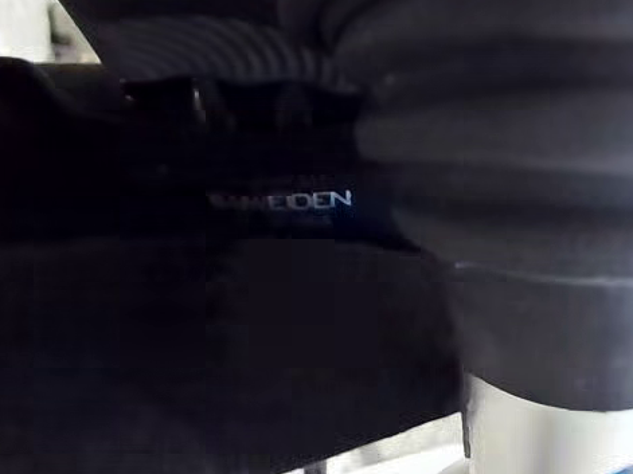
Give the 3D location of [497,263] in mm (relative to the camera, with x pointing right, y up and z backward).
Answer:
(32, -5, -72)

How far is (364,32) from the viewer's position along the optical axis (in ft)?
0.220

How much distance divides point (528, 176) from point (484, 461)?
10.0cm

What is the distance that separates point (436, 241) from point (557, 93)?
0.100ft

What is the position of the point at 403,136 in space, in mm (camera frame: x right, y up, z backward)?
(15, 17, -74)

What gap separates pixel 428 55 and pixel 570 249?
78 mm

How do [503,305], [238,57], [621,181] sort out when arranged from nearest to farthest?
[621,181], [503,305], [238,57]

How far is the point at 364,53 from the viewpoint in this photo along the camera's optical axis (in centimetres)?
6.9

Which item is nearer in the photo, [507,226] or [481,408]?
[507,226]

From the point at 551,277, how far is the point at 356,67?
8.9 centimetres

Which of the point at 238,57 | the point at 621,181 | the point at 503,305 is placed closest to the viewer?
the point at 621,181

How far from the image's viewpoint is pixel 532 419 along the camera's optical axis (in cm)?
10.6

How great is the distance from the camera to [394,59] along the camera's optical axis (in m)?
0.067

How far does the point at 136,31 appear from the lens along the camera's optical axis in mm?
127

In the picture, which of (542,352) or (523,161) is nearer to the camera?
(523,161)

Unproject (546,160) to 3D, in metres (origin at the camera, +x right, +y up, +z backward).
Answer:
(0.034, 0.011, -0.063)

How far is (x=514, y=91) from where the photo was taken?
61 millimetres

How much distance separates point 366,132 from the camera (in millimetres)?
78

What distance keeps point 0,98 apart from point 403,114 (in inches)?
7.08

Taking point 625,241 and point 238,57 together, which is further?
point 238,57

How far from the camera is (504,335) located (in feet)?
0.330

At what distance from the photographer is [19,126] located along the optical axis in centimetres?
16.8

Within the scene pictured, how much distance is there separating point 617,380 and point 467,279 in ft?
0.195
